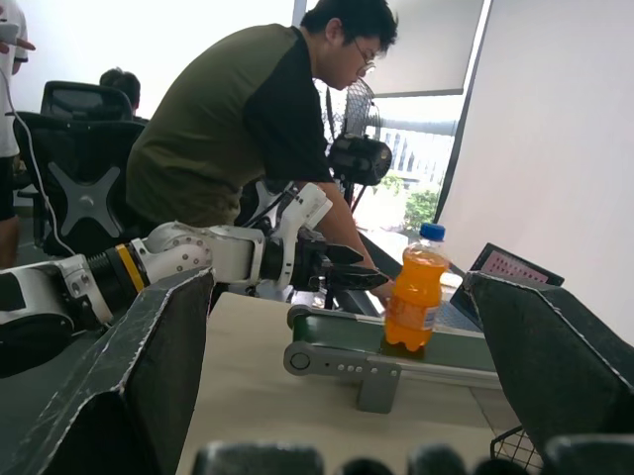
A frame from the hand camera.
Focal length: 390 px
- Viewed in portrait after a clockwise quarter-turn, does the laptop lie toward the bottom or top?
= bottom
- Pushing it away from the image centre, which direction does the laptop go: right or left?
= right
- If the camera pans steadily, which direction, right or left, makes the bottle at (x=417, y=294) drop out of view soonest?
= left
